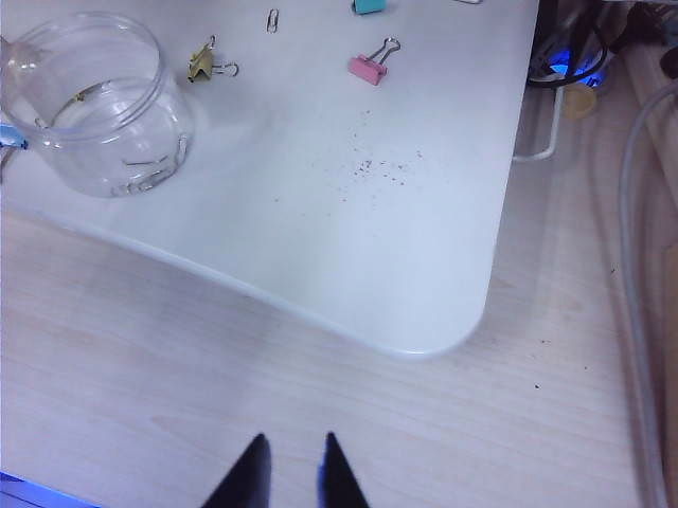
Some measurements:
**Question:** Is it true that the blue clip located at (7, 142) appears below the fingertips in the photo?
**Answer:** No.

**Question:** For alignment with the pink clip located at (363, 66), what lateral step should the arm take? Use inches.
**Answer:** 0.6 in right.

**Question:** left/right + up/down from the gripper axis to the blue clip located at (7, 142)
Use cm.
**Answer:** 23.2 cm left, 2.9 cm down.

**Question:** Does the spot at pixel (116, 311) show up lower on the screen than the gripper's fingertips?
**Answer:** No.

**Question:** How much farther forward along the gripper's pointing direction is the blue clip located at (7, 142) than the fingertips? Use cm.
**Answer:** Around 26.0 cm.

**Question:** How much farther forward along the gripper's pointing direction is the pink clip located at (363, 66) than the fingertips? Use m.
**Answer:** Around 0.325 m.

